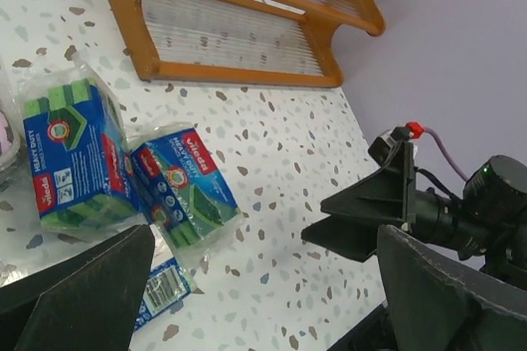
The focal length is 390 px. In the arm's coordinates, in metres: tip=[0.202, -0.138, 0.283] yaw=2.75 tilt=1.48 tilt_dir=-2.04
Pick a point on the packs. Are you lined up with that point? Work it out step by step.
Packs: at (70, 160)
Spot straight below the gripper: (45, 341)
Gap right in the image ≈ -0.041 m (measured in the arm's xy plane; from this camera angle, the point appears right of the landing spot)
Gap up in the image ≈ 0.123 m
Image right, in the arm's axes = (cos(yaw), sin(yaw)) = (cos(2.75), sin(2.75)) = (-0.924, 0.382)
Image up, in the arm's axes = (-sin(yaw), cos(yaw)) = (-0.382, -0.924)
Move = gap right × image right + gap up × image up = -0.041 × (-0.924, 0.382) + 0.123 × (-0.382, -0.924) = (-0.009, -0.129) m
Goal = tip + move = (0.202, -0.138) + (-0.009, -0.129) = (0.193, -0.267) m
Distance to move = √((-0.009)² + (-0.129)²) = 0.129 m
Lined up (within 0.02 m)? 0.129 ≥ 0.02, so no
